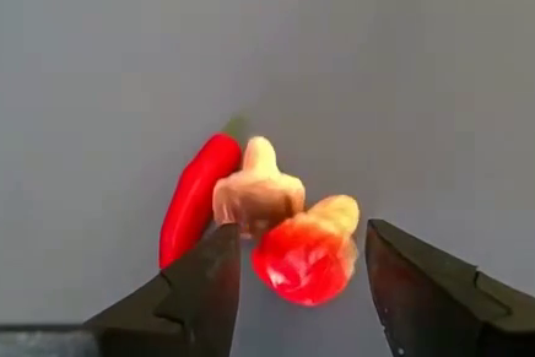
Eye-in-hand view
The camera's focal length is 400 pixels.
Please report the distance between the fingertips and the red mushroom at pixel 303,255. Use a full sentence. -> The straight-line distance between the gripper tips and the red mushroom at pixel 303,255 is 6 mm.
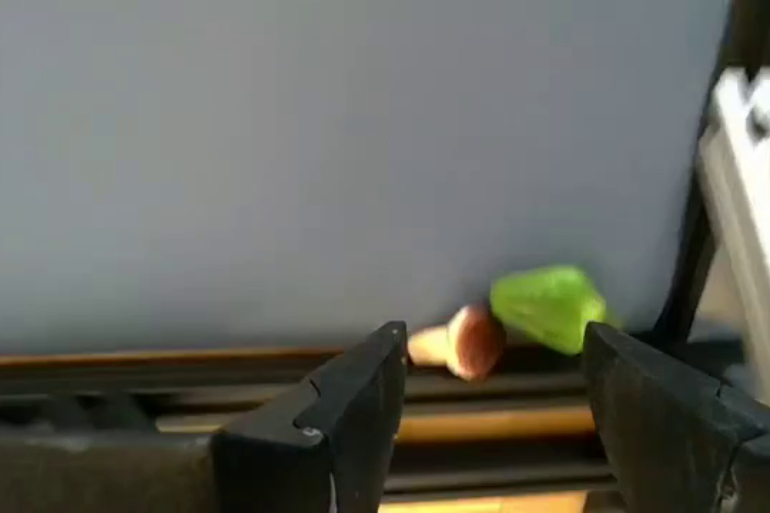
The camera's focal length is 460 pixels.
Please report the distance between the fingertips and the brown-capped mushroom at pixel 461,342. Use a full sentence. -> The straight-line distance between the gripper tips and the brown-capped mushroom at pixel 461,342 is 57 mm.
